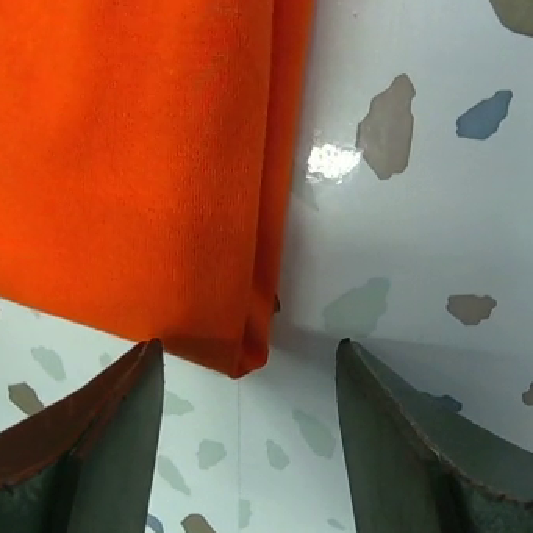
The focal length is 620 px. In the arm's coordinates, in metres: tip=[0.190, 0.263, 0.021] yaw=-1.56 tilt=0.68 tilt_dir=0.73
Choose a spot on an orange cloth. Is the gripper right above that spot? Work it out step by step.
Orange cloth: pixel (35, 99)
Where the gripper would land: (252, 355)
Offset right in the image ≈ -0.047 m
Offset up in the image ≈ 0.060 m
Image right, in the arm's axes = (cos(yaw), sin(yaw)) = (cos(-1.56), sin(-1.56)) = (0.011, -1.000)
Image up, in the arm's axes = (-sin(yaw), cos(yaw)) = (1.000, 0.011)
Move = offset right × image right + offset up × image up = -0.047 × (0.011, -1.000) + 0.060 × (1.000, 0.011) = (0.059, 0.048) m
Goal = tip + move = (0.190, 0.263) + (0.059, 0.048) = (0.249, 0.311) m
Length of the move = √(0.059² + 0.048²) = 0.076 m
Lined up (within 0.02 m)? 0.076 ≥ 0.02, so no
